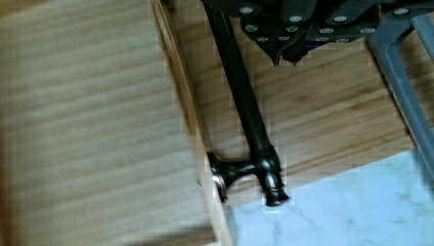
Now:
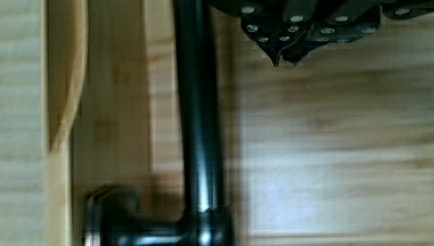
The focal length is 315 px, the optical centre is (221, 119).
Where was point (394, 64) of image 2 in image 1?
[330, 59]
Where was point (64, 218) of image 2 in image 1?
[204, 161]
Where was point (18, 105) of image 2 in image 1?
[116, 130]
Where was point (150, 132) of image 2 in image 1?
[206, 127]
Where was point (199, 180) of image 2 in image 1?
[253, 135]
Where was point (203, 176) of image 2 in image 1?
[255, 133]
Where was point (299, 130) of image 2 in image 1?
[290, 105]
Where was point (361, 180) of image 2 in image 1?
[329, 124]
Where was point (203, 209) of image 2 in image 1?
[260, 148]
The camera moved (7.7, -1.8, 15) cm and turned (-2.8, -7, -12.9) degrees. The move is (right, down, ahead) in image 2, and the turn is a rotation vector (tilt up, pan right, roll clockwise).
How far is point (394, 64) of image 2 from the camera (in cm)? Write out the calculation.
Same point in image 1: (330, 59)
Lens distortion: small
Corrected for the turn = (330, 59) rotated by (2.8, 7, 12.9) degrees = (390, 71)
Shift in y = 71 - 64 = 7 px, too small to triangulate
Estimated depth ~ 20.0 cm
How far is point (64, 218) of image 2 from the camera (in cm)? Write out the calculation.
Same point in image 1: (204, 161)
Lens distortion: small
Corrected for the turn = (204, 161) rotated by (2.8, 7, 12.9) degrees = (235, 145)
Shift in x = 235 - 64 = 171 px
Pixels from centre = 235 - 221 = 14 px
Depth = (focal length * move right - pixels from centre * move ahead) / shift = (315 * 7.7 - 14 * 15) / 171 = (2425.5 - 210) / 171 = 2215.5 / 171 = 13.0 cm
